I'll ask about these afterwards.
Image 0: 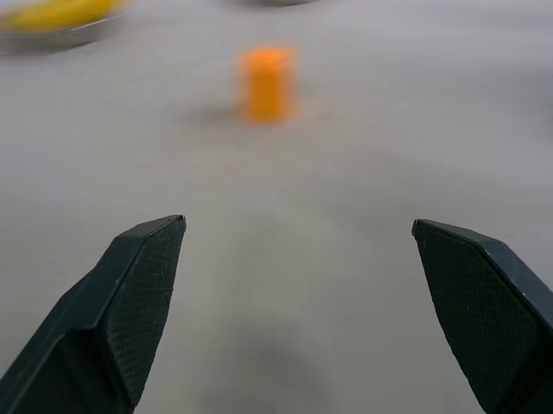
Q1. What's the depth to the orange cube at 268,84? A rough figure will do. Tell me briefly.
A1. 9 in, roughly.

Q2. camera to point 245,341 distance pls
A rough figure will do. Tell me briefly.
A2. Close to 4 in.

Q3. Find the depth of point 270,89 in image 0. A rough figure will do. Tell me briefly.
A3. Looks like 9 in.

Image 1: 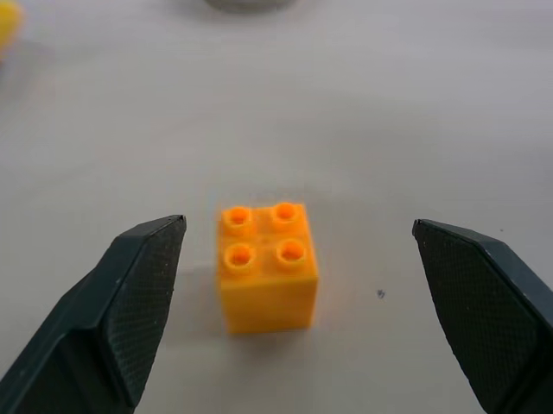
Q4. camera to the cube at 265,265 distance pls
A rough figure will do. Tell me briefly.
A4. Close to 4 in.

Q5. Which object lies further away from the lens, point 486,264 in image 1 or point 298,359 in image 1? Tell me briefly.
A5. The farther one is point 298,359 in image 1.

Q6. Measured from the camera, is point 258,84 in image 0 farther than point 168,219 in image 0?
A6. Yes

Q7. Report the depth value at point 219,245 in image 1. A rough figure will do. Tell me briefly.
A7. 5 in.

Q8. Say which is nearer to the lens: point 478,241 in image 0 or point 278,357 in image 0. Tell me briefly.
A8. Going with point 478,241 in image 0.

